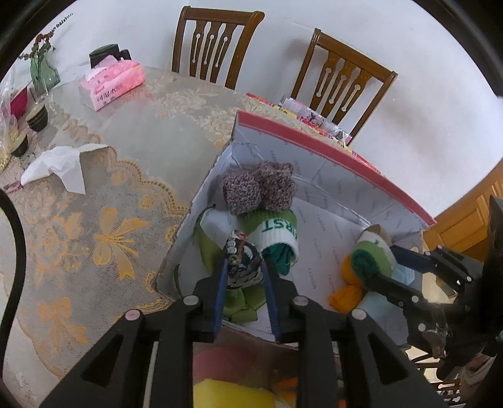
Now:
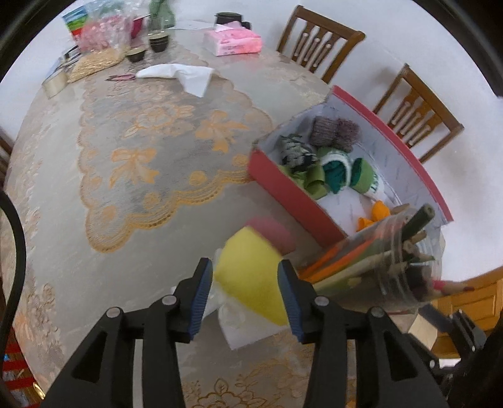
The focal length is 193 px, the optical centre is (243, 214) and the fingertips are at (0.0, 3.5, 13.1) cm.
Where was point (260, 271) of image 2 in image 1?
out of view
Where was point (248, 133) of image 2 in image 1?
[149, 231]
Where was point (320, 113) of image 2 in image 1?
[231, 156]
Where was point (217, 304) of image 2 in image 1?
out of view
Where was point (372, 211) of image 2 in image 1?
[342, 273]
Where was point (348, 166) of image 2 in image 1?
[294, 245]
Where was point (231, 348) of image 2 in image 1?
out of view
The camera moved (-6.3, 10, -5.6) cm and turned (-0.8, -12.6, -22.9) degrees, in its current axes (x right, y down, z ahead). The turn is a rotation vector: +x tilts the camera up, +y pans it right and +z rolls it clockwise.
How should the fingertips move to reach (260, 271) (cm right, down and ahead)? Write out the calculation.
Same point in image 1: out of view, so can't triangulate
Depth by eye ≈ 12.2 cm
Right of the camera ≈ 1.1 cm
Down from the camera ≈ 3.8 cm
From the fingertips = (right, down, depth) - fingertips = (1.1, 3.8, 12.2) - (0.0, 3.5, 13.1) = (1.1, 0.3, -0.9) cm
Would closing now pinch that exact spot? yes
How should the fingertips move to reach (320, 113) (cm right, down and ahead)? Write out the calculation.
Same point in image 1: (231, 156)
Lens distortion: too large to triangulate
Depth by eye ≈ 25.8 cm
Right of the camera ≈ 12.3 cm
Down from the camera ≈ -16.0 cm
From the fingertips = (right, down, depth) - fingertips = (12.3, -16.0, 25.8) - (0.0, 3.5, 13.1) = (12.3, -19.5, 12.7) cm
Would closing now pinch that exact spot? no
